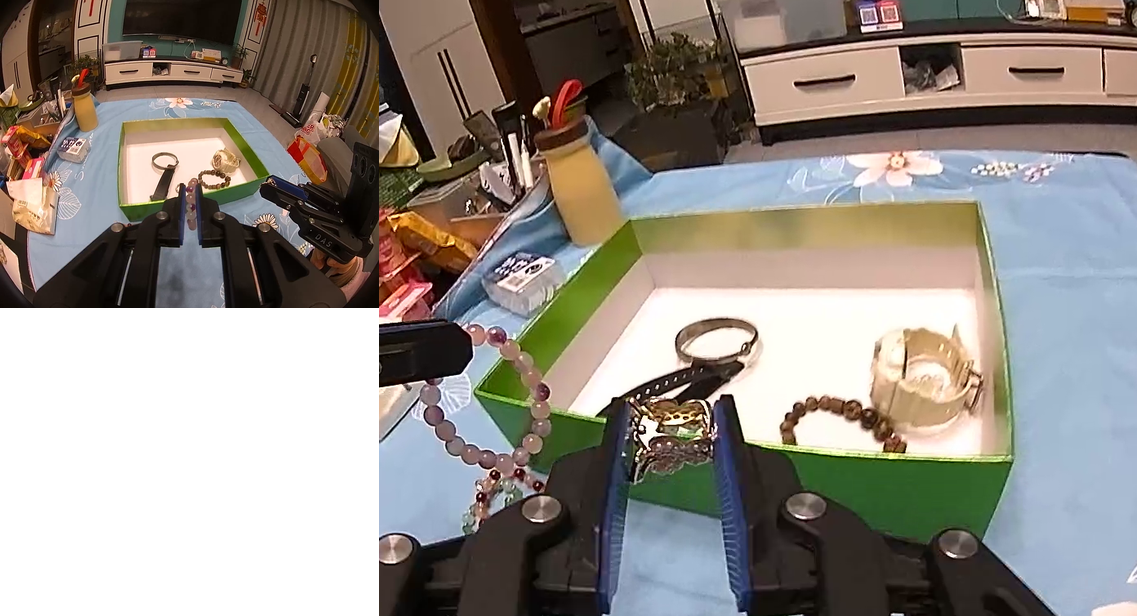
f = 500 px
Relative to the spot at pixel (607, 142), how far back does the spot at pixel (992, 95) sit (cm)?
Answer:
About 102.5 centimeters.
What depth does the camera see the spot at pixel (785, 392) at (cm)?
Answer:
About 31.3 centimeters.
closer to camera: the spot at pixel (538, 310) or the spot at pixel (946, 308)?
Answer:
The spot at pixel (946, 308).
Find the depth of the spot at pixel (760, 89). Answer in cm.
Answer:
About 180.8 centimeters.
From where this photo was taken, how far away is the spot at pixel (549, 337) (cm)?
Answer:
About 31.3 centimeters.
